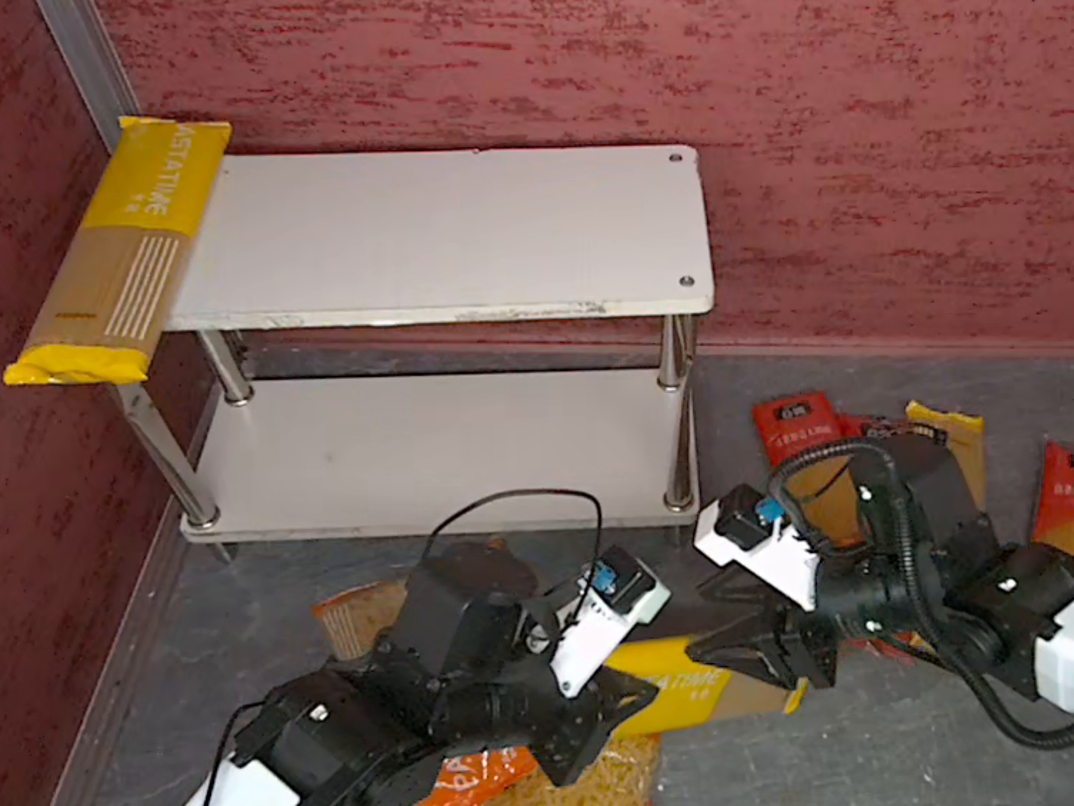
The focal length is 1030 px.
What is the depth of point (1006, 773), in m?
0.913
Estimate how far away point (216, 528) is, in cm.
99.8
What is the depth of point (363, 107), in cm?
101.1
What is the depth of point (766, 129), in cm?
102.0
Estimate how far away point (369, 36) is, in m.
0.954
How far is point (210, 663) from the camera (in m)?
0.983
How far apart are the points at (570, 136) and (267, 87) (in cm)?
29.5
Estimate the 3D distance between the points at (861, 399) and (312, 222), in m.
0.642
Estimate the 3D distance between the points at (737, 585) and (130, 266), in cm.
51.1
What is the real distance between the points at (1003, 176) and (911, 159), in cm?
9.9
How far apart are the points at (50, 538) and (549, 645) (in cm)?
55.4
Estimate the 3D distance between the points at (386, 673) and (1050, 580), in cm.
38.0
